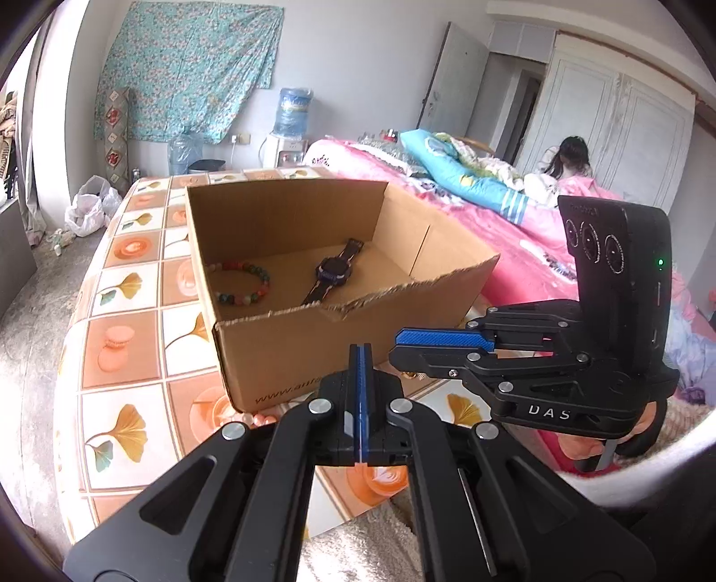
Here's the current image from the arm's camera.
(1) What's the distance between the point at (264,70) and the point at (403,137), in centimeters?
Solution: It's about 150.8 cm.
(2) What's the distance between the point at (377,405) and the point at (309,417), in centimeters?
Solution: It's about 2.3 cm.
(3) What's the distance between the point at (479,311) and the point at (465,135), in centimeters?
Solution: It's about 336.0 cm.
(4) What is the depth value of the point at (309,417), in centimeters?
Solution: Looks like 7.4 cm.
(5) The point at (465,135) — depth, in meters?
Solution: It's roughly 2.905 m from the lens.
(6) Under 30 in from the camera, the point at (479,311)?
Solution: Yes.
